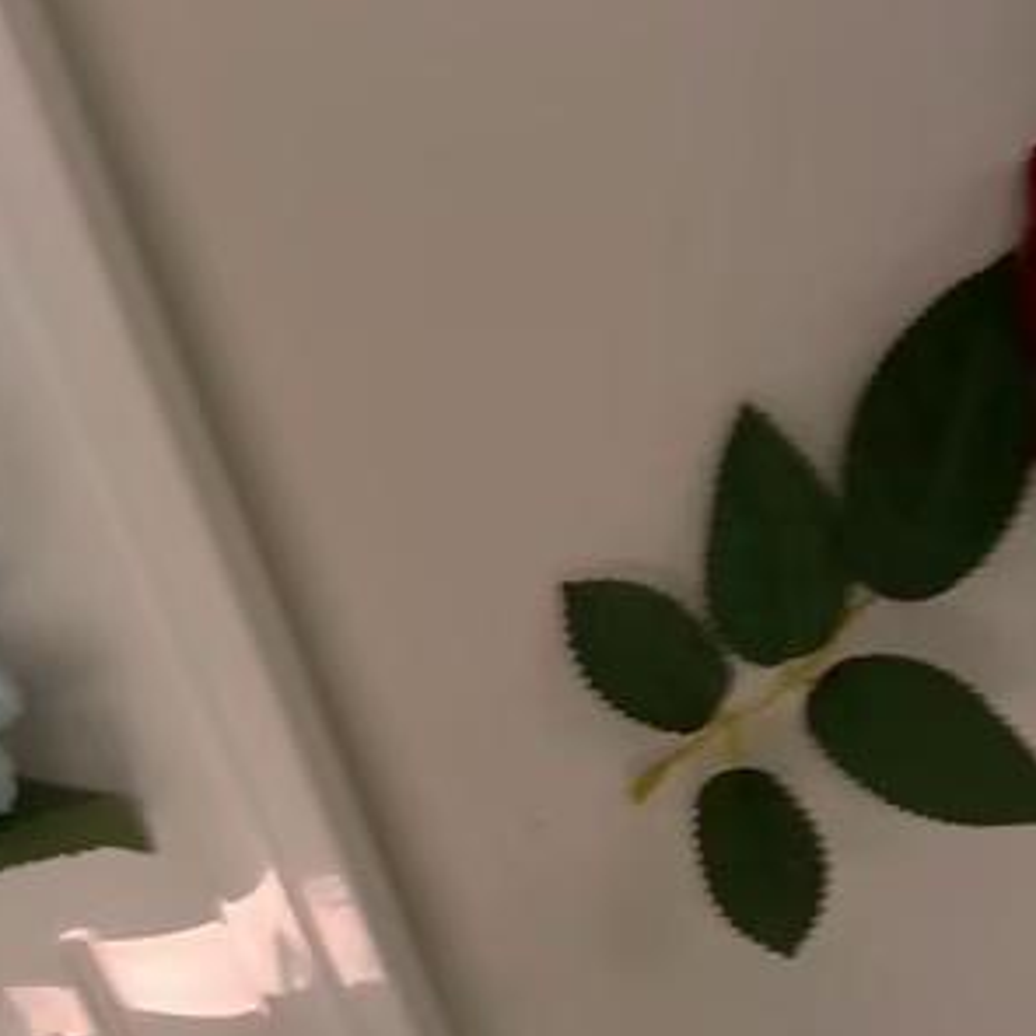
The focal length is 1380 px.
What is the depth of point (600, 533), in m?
0.30
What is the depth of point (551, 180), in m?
0.28
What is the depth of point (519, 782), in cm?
32.4
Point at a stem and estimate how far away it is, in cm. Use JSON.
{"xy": [733, 722], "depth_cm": 31.8}
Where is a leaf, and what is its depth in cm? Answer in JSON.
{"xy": [901, 729], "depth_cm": 30.6}
